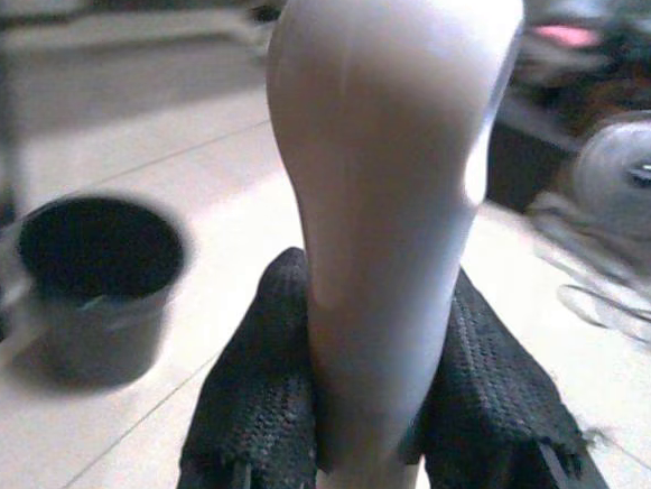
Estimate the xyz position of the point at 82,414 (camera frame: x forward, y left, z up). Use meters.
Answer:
(0.675, 0.360, -0.252)

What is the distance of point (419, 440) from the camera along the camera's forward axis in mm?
70

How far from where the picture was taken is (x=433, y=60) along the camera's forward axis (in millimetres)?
58

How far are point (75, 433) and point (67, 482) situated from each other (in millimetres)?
66

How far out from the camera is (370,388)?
6.1cm

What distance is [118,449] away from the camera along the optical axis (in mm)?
658

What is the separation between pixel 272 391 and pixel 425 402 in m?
0.022

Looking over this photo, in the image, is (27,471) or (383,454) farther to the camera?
(27,471)

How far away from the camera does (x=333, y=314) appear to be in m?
0.059

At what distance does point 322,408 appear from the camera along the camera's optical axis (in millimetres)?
65

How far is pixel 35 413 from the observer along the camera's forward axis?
0.656 m

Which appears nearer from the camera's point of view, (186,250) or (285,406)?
(285,406)

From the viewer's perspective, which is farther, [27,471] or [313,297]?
[27,471]

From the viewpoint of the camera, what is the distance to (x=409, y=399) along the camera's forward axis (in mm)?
62

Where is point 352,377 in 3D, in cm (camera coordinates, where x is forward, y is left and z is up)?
(6.0, -0.3, -1.7)

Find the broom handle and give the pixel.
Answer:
(389, 195)

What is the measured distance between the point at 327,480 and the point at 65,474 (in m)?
0.702

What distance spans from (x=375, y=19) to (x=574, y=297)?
1.455m
